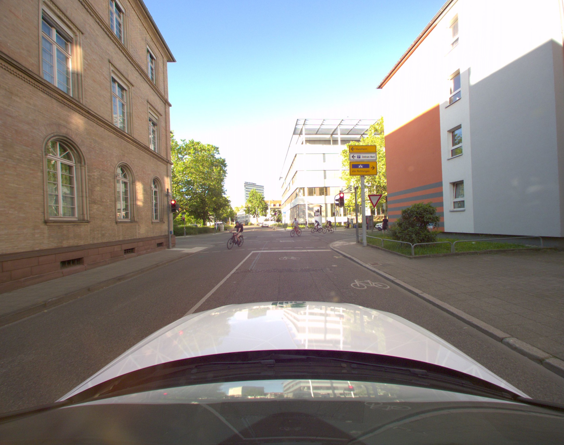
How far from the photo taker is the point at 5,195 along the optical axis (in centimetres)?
538

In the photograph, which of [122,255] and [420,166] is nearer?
[122,255]

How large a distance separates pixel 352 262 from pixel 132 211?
35.7ft

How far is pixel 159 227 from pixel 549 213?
1822 cm

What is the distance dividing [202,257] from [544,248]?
45.1 feet

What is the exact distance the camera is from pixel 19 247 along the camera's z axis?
5.64 metres

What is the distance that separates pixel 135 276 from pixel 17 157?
4.40 meters

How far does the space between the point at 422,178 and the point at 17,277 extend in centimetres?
1791

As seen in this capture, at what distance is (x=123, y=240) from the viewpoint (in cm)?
980

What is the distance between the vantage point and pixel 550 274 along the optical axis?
4798 mm

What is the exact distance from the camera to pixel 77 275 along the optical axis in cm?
690

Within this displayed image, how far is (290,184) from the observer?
204 ft

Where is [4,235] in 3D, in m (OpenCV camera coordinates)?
(-7.12, 0.36, 5.33)

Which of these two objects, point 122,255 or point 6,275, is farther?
point 122,255

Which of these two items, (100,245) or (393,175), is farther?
(393,175)

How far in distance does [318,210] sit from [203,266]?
2951 centimetres

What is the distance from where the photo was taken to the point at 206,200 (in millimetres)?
39403

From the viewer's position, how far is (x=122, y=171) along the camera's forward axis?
10.6 meters

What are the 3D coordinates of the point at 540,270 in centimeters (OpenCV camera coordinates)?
(617, 118, 511)

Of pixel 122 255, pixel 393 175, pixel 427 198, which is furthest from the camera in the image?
pixel 393 175

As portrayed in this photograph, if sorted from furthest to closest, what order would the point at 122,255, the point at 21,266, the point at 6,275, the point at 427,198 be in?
the point at 427,198
the point at 122,255
the point at 21,266
the point at 6,275

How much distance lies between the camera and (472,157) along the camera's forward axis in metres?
10.1

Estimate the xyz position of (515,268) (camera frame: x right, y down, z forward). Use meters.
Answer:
(5.95, 1.20, 5.48)
